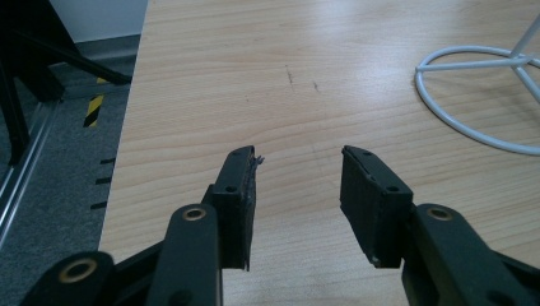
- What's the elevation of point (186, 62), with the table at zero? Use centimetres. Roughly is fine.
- 0 cm
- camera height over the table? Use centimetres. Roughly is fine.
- 16 cm
